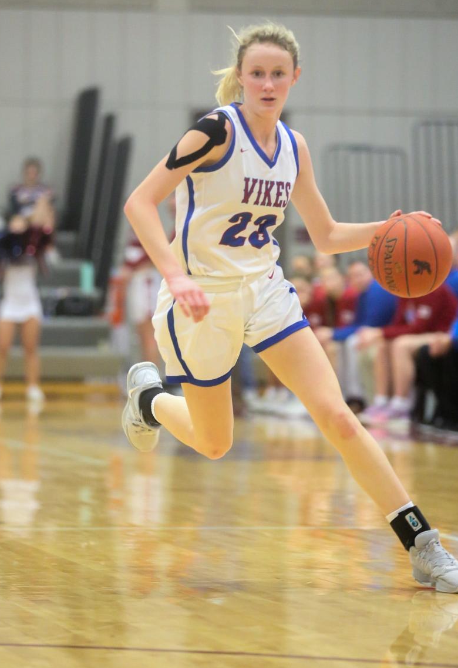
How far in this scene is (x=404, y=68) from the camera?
96.3 feet

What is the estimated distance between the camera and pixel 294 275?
71.5 ft

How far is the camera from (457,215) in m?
28.1

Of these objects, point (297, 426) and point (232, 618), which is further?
point (297, 426)

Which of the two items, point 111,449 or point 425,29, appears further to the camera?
point 425,29

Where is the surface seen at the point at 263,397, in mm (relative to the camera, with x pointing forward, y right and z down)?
(23318, 337, 626)

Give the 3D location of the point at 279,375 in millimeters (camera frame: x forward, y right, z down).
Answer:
(6509, 139, 114)

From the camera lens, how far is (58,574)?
639 cm

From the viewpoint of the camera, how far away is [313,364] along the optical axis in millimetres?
6344

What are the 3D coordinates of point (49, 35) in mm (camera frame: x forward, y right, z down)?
(28460, -2160, -3584)

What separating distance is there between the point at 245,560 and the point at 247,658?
7.20ft

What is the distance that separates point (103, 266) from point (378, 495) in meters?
20.5

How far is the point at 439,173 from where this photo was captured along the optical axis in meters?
27.8

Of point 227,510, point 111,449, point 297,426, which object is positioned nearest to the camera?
point 227,510

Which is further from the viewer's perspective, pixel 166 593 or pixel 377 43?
pixel 377 43

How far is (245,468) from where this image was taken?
38.4ft

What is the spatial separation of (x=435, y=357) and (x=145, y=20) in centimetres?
1310

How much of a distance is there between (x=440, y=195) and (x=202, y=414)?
21.4 meters

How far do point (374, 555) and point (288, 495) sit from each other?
8.87ft

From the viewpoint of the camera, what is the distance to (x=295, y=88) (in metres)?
29.0

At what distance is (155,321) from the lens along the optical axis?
6751mm

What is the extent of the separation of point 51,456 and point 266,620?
7.13 m

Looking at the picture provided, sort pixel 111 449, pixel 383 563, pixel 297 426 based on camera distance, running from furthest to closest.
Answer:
pixel 297 426 > pixel 111 449 > pixel 383 563
